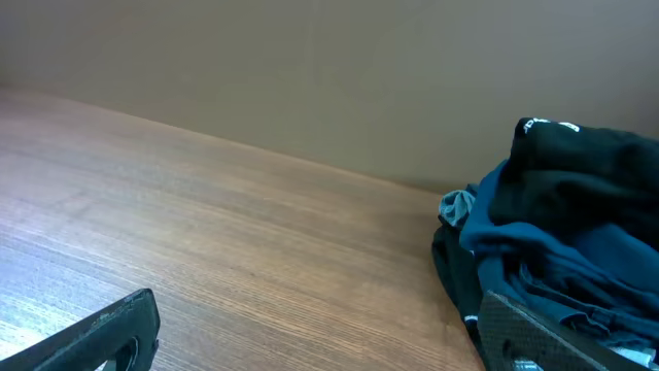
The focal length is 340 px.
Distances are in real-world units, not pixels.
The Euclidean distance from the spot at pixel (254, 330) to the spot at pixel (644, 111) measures 597 mm.
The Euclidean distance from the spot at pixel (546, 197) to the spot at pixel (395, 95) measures 314 mm.
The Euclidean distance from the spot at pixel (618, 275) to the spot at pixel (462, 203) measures 177 mm.
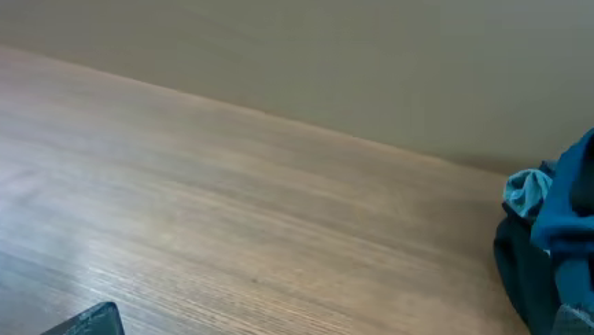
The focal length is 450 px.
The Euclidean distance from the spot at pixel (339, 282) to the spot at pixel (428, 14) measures 345 mm.
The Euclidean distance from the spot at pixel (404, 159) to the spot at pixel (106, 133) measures 374 mm.
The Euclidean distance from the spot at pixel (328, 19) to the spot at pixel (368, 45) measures 62 mm.
